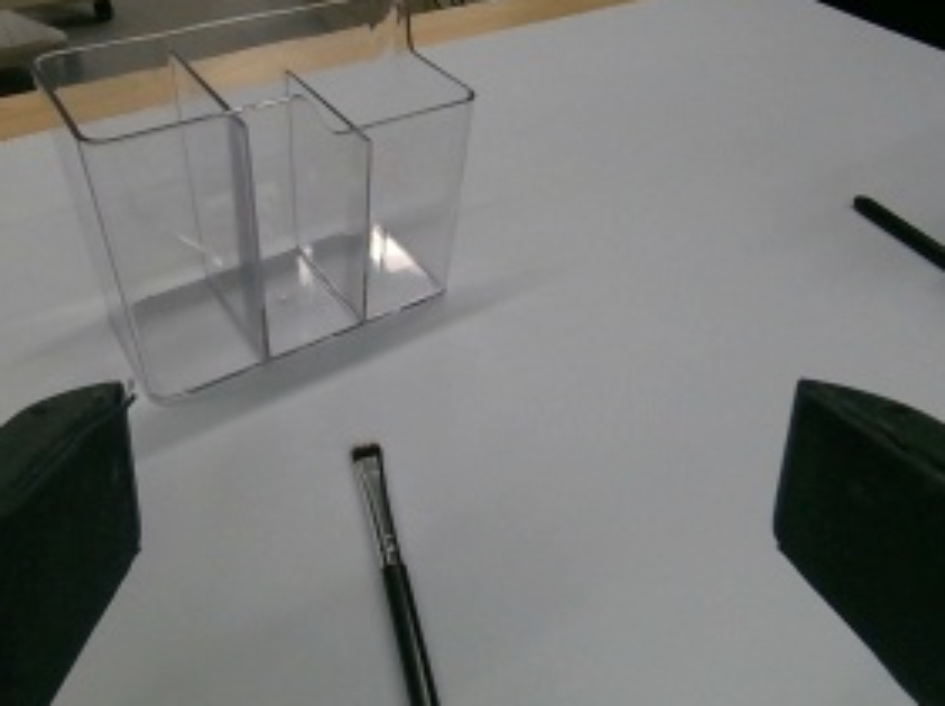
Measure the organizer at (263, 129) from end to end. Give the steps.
True size ~ 12.5 cm
Edge pixels: (98, 229), (470, 111)
Size in the image = sqrt((470 - 98)**2 + (229 - 111)**2) = 390 px
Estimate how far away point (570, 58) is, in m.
0.477
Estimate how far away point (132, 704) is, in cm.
18.5
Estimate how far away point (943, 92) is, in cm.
46.2
